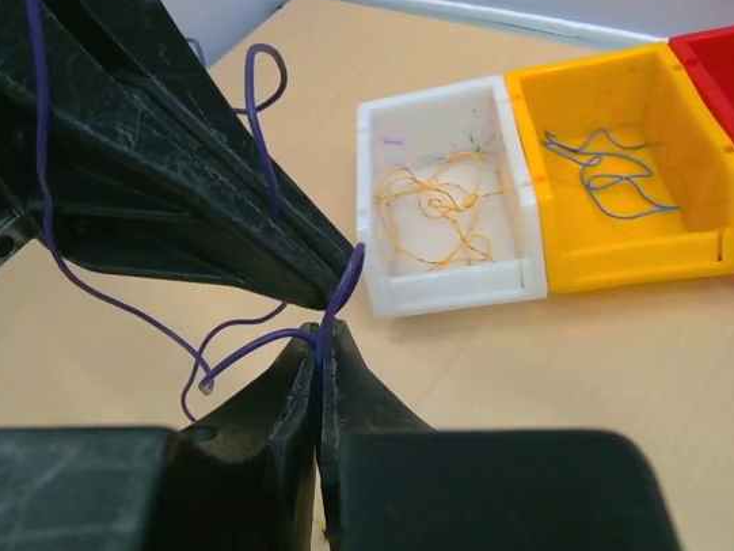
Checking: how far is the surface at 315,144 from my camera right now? 55.3 centimeters
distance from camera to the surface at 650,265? 34.7 centimeters
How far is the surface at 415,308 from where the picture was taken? 37.8 centimeters
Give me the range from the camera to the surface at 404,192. 47.8 centimeters
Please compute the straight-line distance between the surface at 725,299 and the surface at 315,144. 37.9 centimeters
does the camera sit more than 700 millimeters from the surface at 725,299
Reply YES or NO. NO
